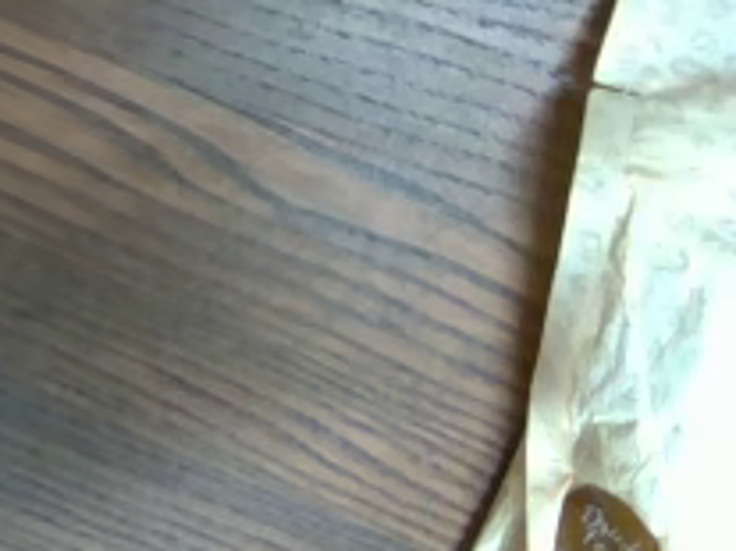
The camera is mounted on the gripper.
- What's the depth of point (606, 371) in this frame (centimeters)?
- About 23.5 cm.
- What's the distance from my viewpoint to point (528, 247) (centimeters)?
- Approximately 25.2 cm.
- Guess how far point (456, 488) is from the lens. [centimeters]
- The depth is 26.2 cm.
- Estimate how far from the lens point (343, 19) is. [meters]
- Close to 0.234 m.
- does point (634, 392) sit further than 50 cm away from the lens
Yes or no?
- no
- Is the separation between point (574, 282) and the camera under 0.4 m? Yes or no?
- yes
